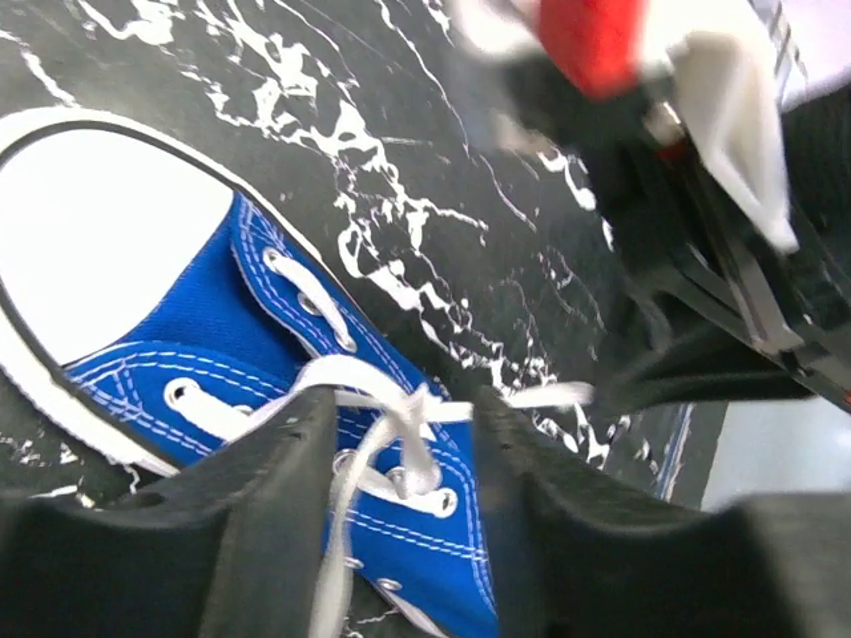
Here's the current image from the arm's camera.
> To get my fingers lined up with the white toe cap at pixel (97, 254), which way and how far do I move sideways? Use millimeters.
Left: 76 millimeters.
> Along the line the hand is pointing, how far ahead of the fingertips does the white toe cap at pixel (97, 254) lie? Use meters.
About 0.023 meters.
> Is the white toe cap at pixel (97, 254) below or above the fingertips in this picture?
Above.
